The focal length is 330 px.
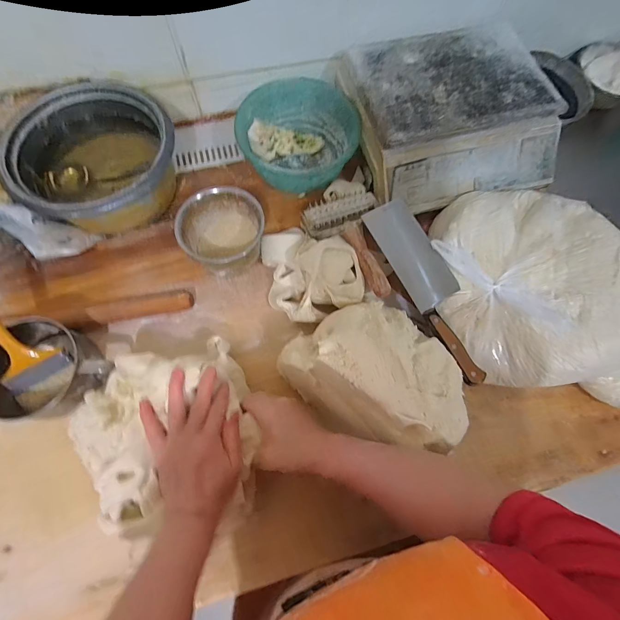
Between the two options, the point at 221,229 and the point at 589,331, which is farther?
the point at 221,229

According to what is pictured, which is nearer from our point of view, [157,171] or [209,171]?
[157,171]

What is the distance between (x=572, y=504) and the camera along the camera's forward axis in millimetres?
1376

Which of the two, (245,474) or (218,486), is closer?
(218,486)

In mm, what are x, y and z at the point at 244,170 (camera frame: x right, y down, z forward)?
(-126, -266, 635)

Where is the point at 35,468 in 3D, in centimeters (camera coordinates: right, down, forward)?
(-39.8, 23.1, 48.3)

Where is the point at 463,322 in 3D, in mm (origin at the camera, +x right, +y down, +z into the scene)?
(230, 19, 498)

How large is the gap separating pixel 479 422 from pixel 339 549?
27.6 centimetres

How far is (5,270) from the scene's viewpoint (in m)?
0.57

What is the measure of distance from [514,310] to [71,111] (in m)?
0.78

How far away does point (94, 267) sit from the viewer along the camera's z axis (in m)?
0.56

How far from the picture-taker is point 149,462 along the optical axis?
384 mm

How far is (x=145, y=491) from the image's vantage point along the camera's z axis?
38.0cm

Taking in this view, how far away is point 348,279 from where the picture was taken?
1.675 ft

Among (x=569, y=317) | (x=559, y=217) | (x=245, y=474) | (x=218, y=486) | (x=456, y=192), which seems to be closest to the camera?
(x=218, y=486)

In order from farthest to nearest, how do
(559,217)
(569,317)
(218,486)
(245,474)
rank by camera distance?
(559,217), (569,317), (245,474), (218,486)

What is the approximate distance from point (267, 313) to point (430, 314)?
255 millimetres

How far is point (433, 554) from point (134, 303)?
49.7 cm

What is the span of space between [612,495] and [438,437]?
58.36 inches

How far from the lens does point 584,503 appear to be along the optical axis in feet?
4.47

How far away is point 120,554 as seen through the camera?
1.447 feet

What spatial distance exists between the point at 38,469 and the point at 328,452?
43.3 centimetres

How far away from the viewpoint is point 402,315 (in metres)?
0.50
